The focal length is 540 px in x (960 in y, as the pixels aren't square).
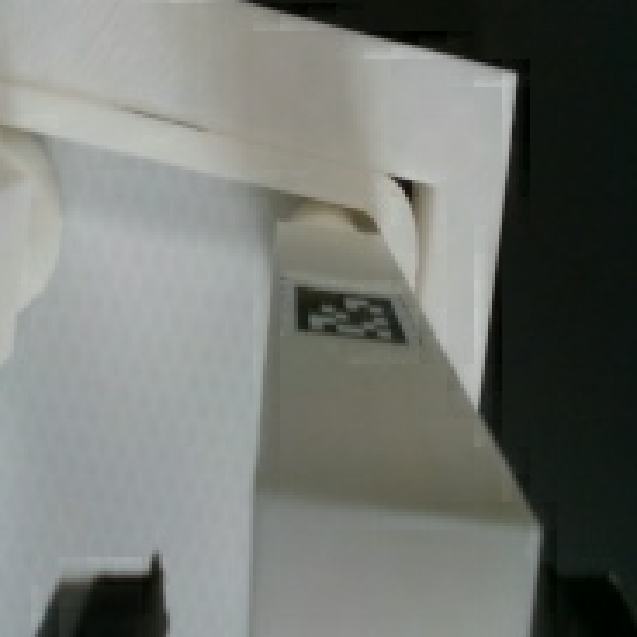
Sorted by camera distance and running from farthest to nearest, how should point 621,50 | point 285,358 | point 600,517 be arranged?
point 600,517 > point 621,50 > point 285,358

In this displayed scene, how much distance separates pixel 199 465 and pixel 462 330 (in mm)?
94

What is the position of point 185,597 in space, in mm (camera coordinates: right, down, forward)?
(-49, 57, 199)

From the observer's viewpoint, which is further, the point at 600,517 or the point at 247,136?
the point at 600,517

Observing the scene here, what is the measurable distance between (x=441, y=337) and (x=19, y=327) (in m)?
0.139

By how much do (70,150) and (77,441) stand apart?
56 mm

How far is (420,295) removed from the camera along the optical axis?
163 mm

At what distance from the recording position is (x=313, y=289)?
97 millimetres

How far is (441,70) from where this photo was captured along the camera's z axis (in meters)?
0.152

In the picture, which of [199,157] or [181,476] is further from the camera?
[181,476]

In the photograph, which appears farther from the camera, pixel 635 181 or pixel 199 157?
pixel 635 181

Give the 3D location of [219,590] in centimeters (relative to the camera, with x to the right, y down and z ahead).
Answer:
(-3.6, 5.6, 19.9)

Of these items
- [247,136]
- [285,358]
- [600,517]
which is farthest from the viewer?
[600,517]

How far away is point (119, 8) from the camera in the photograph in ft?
0.481

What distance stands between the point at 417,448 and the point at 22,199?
0.423 ft

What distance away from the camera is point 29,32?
14.7cm

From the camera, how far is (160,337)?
186 millimetres

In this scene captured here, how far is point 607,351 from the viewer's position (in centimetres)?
19.5

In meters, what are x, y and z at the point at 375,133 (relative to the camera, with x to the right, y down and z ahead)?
(0.016, -0.029, 0.154)

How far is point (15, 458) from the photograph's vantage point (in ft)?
0.625

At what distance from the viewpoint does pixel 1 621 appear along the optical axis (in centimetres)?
19.8

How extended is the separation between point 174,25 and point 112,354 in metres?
0.072
